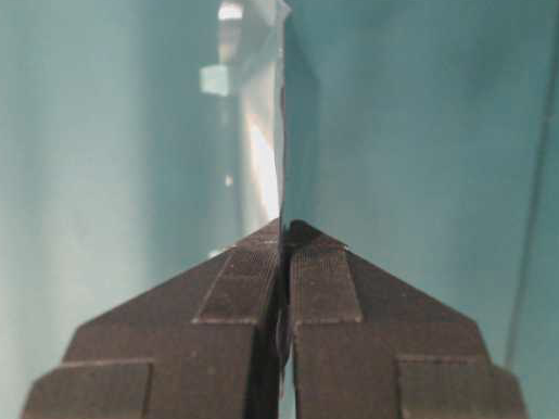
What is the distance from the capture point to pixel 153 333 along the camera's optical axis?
9.0 centimetres

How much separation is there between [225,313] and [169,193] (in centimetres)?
23.0

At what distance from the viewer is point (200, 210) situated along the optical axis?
12.84 inches

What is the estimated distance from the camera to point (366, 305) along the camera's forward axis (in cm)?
9.7

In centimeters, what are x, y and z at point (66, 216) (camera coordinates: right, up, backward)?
(-9.7, -0.3, -32.5)

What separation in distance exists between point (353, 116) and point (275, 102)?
3.5 cm

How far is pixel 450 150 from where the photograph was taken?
0.319 meters

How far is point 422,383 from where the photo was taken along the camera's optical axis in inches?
3.06

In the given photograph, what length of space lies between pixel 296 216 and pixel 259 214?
0.056ft

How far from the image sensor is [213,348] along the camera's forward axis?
0.086 m

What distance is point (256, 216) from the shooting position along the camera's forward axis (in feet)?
1.079

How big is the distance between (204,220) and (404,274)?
0.100 m

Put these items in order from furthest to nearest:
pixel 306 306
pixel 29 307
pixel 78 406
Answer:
pixel 29 307
pixel 306 306
pixel 78 406

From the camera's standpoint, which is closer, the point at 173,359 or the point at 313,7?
the point at 173,359

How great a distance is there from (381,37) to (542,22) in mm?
69

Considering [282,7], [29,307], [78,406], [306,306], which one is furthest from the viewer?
[29,307]

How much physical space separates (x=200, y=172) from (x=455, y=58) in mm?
123

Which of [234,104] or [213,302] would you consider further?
[234,104]

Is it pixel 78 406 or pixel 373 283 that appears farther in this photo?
pixel 373 283

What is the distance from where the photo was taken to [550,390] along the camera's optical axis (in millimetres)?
377

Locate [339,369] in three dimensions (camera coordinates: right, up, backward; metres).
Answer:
(0.007, -0.018, -0.080)

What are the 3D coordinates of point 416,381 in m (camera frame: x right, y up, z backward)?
(0.015, -0.019, -0.078)

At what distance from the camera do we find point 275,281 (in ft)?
0.378
